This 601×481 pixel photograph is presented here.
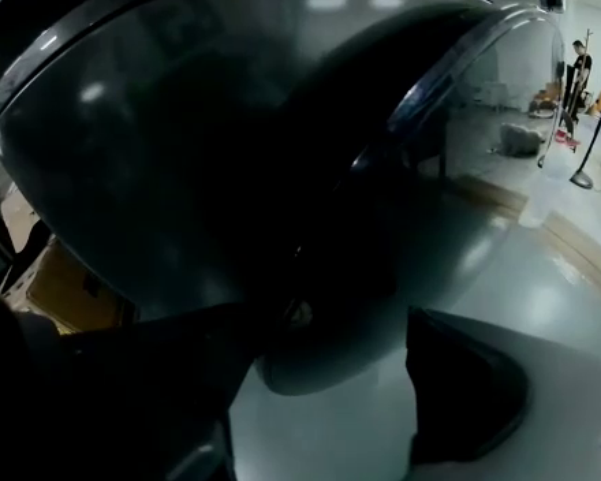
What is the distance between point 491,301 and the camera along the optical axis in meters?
0.527

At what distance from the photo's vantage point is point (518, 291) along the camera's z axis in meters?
0.510

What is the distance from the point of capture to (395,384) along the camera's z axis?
49.5 cm

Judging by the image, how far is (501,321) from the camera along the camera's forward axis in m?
0.479

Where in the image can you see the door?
(238,107)
